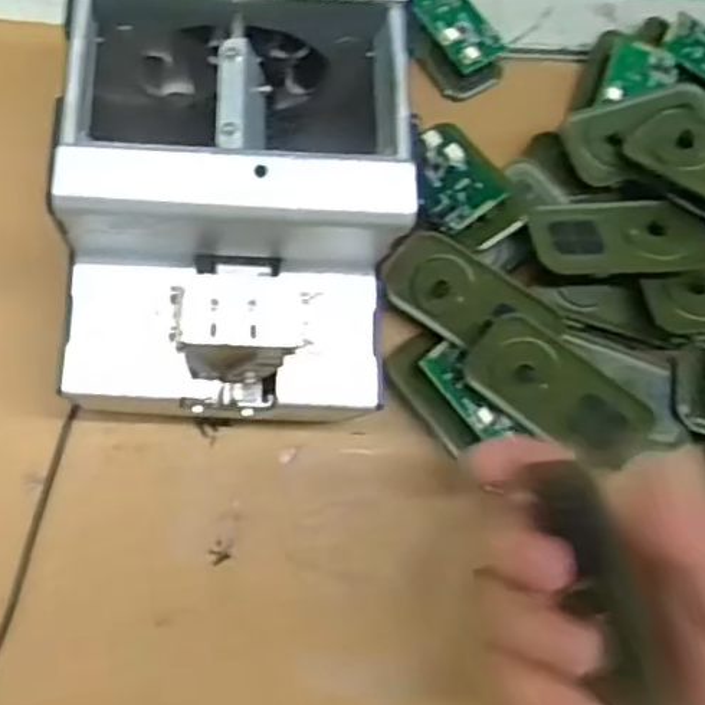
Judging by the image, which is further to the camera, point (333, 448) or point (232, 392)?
point (333, 448)

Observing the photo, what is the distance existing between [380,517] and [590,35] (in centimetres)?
28.9

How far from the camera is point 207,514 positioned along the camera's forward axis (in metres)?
0.385

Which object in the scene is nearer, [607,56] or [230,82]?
[230,82]

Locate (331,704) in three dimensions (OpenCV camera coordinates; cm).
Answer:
(-1.3, 14.2, 38.0)

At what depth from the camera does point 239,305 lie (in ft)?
0.980

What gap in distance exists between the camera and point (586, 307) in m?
0.415

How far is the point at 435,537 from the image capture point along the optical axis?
15.51 inches

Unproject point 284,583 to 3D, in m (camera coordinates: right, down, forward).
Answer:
(-0.033, 0.098, 0.386)

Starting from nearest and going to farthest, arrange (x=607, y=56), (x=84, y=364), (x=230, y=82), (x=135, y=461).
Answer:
1. (x=230, y=82)
2. (x=84, y=364)
3. (x=135, y=461)
4. (x=607, y=56)

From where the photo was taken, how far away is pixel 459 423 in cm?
39.2

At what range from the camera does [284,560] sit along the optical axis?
388 mm

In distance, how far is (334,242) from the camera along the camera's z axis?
0.331 metres

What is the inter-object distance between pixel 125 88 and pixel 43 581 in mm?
224

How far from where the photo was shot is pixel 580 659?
0.302m

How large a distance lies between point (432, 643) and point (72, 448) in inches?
6.92

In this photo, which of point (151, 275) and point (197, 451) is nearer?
point (151, 275)

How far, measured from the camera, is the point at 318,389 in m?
0.330

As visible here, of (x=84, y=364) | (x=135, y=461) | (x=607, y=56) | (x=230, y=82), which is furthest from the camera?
(x=607, y=56)

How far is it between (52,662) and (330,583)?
0.124 meters

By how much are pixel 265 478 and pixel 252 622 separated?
0.059 m

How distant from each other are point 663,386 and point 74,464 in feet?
0.885

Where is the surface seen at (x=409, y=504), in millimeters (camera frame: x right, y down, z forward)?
(22, 64, 396)
